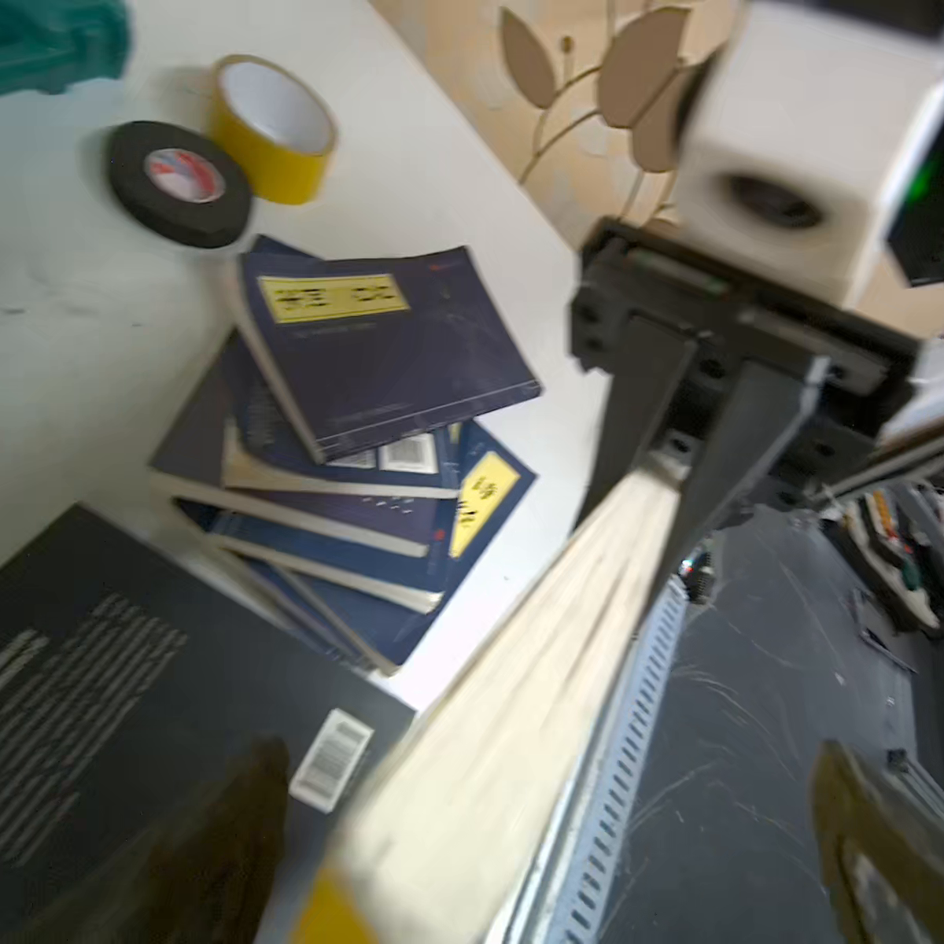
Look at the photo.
find the forward offset of the books from the fingertips along the approach axis
=> 262 mm
Is the books to the gripper's left or to its right?
=> left
